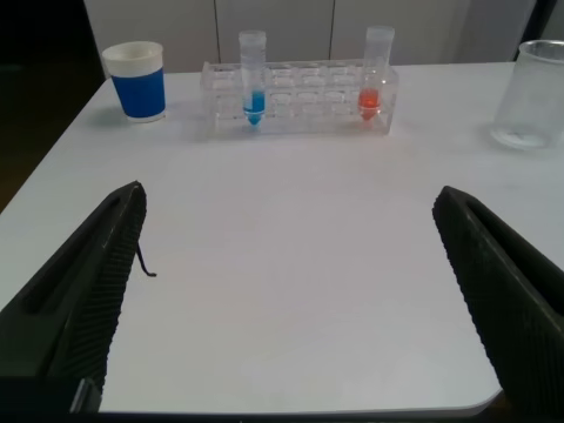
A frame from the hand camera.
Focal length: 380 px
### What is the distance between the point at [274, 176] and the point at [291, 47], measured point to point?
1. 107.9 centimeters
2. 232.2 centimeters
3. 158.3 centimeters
1

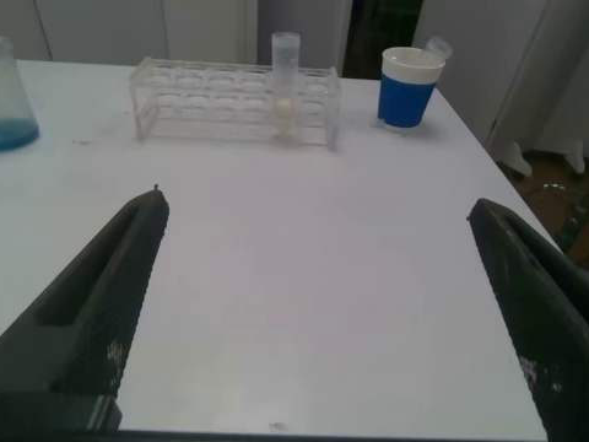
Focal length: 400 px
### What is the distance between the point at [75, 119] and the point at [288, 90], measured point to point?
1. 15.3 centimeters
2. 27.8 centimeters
2

